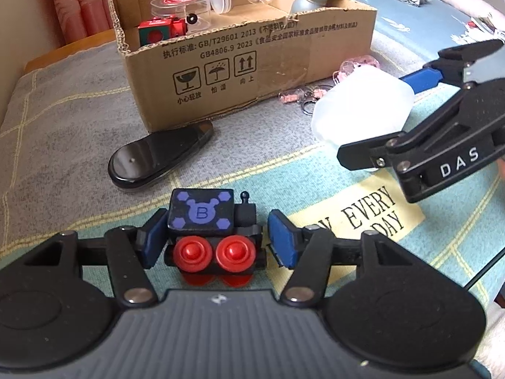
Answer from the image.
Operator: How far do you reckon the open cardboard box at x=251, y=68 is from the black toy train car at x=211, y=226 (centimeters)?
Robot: 13.5 cm
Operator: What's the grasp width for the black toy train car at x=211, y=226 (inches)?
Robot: 1.9 in
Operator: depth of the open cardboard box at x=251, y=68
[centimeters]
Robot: 21.3 cm
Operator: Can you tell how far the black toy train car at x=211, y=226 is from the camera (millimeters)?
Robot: 131 mm
